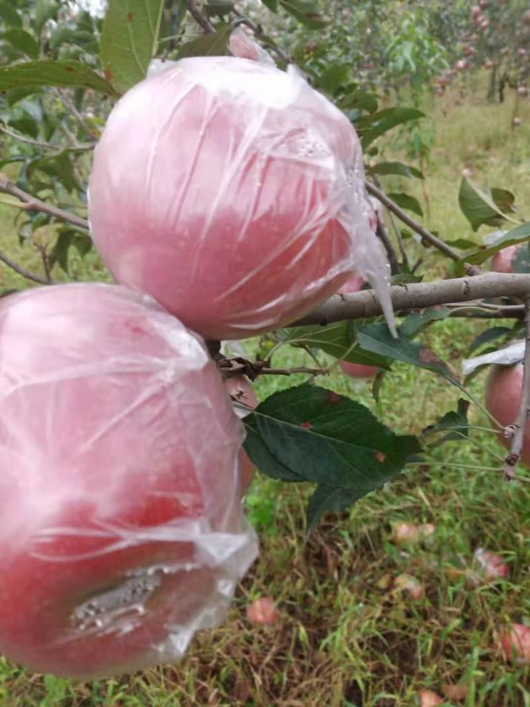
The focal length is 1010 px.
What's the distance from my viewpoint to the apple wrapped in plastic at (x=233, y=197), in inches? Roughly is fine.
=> Roughly 11 in from the viewpoint.
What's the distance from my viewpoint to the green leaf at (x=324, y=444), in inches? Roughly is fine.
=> Roughly 14 in from the viewpoint.
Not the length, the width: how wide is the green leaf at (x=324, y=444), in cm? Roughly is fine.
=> 5 cm wide.
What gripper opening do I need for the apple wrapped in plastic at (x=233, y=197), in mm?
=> Roughly 77 mm.
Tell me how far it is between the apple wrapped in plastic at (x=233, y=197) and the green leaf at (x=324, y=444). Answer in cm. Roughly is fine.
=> My estimate is 11 cm.
